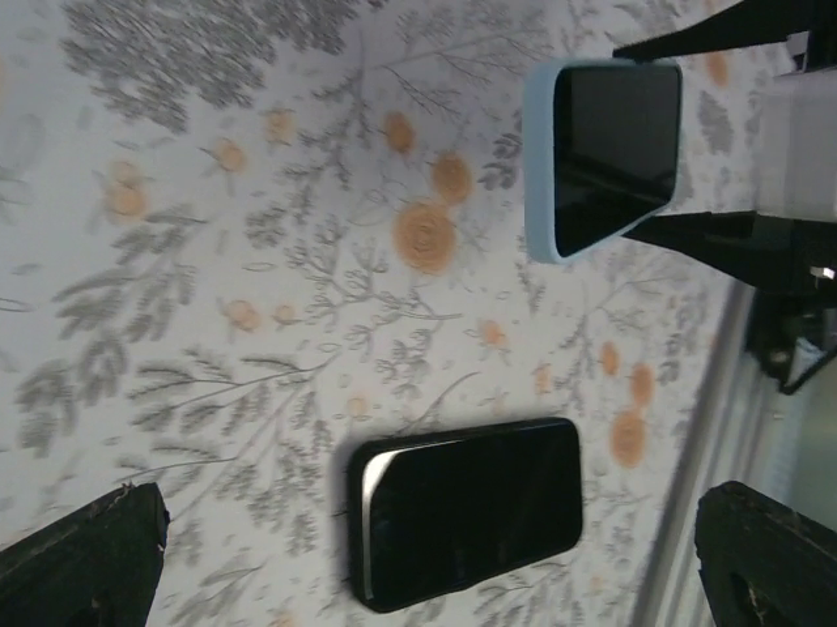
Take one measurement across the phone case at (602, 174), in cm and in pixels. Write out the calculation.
Physical span ≈ 6.8 cm
Edge pixels: (602, 59), (602, 239)
Apparent span = 239 - 59 = 180 px
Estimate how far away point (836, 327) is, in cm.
57.7
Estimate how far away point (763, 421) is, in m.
0.485
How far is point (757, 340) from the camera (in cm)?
48.8
